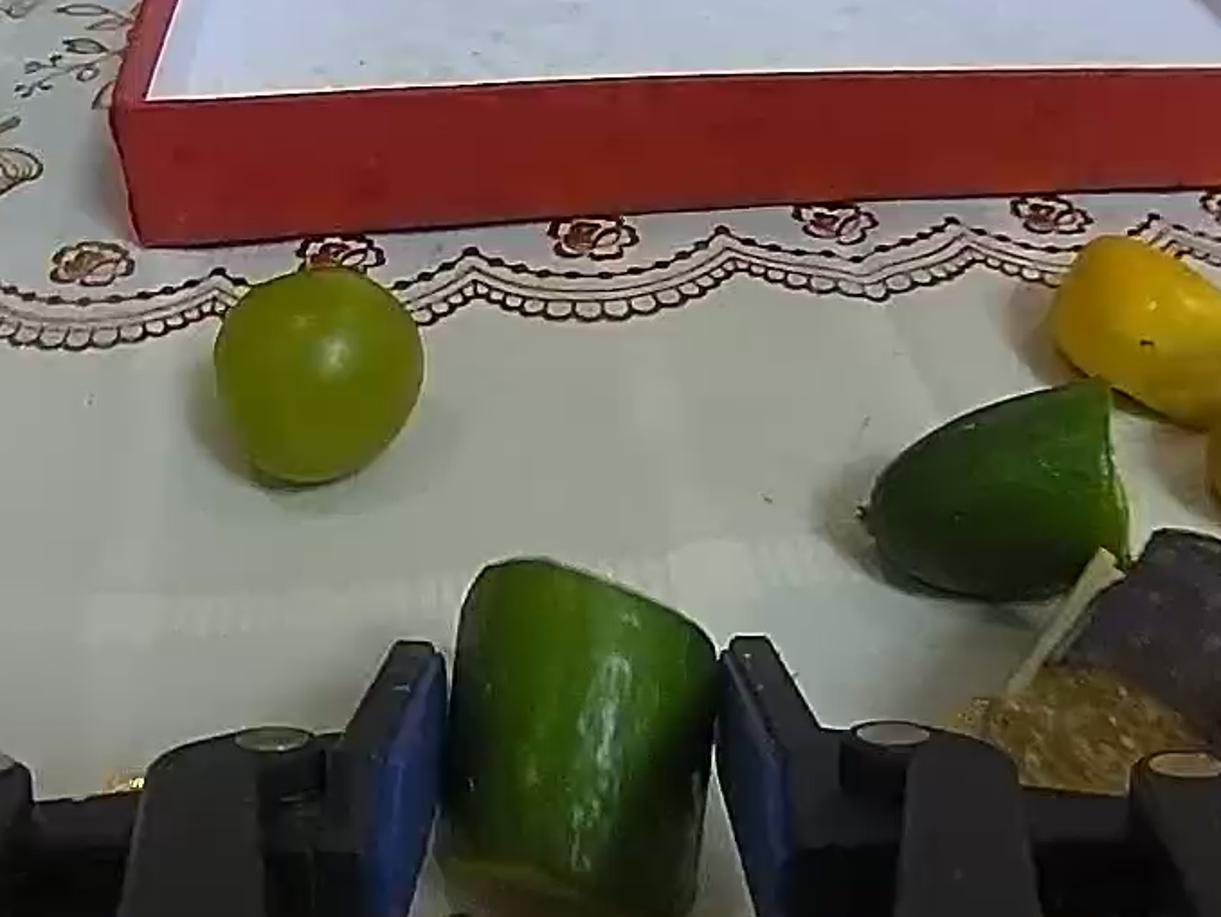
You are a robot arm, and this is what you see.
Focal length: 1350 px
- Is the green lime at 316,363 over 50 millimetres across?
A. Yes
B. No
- B. No
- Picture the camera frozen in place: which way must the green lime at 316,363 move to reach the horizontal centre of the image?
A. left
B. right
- B. right
